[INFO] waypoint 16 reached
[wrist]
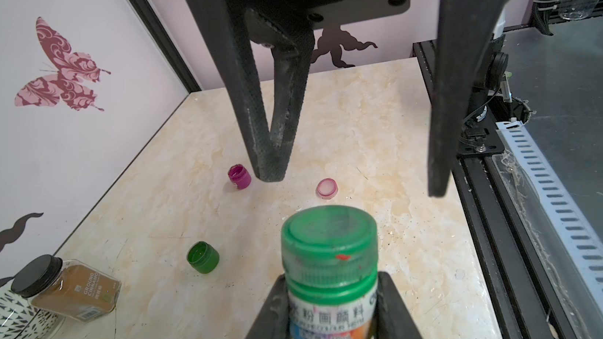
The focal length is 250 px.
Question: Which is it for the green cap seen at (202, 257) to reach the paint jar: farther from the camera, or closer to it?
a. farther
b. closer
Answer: b

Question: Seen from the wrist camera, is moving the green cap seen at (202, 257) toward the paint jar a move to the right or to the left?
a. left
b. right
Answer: b

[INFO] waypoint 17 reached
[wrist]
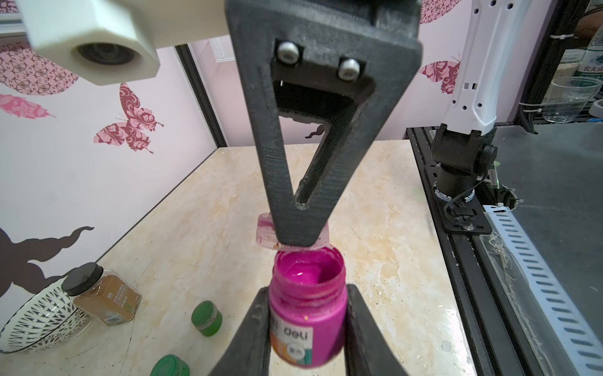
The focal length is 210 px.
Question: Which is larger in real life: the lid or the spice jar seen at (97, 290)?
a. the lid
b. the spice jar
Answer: b

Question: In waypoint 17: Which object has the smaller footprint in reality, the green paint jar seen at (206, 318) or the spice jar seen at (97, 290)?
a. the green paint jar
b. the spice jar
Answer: a

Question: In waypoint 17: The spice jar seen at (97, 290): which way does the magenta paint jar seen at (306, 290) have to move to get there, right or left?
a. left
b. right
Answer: a

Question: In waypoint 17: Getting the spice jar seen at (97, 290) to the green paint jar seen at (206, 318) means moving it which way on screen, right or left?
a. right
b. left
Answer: a

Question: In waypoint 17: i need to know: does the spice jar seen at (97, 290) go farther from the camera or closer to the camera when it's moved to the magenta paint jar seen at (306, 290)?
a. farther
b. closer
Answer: b

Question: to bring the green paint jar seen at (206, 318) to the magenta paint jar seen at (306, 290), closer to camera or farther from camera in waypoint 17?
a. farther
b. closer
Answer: b

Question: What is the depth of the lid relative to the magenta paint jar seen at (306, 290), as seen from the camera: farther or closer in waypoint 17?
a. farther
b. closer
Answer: a

